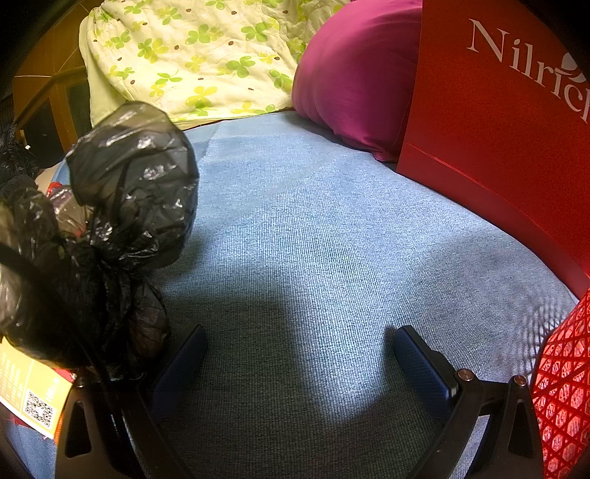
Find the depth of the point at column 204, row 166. Its depth is about 23cm.
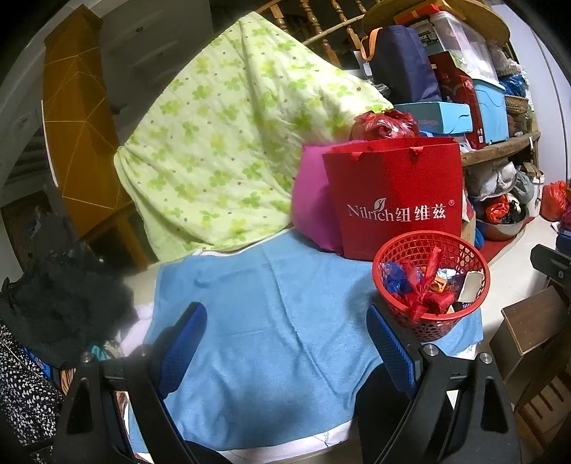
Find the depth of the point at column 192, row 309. Its depth is about 11cm.
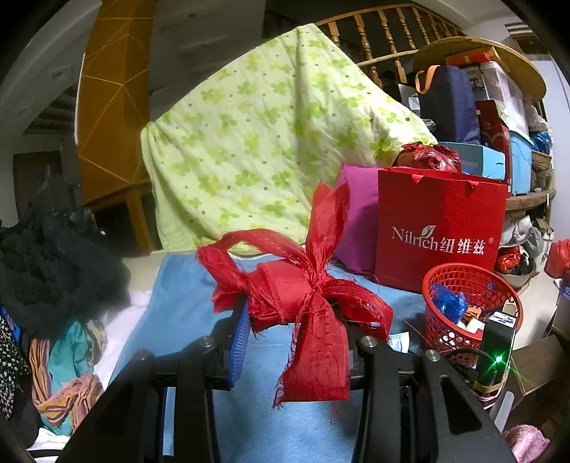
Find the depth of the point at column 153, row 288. Its depth is about 70cm.
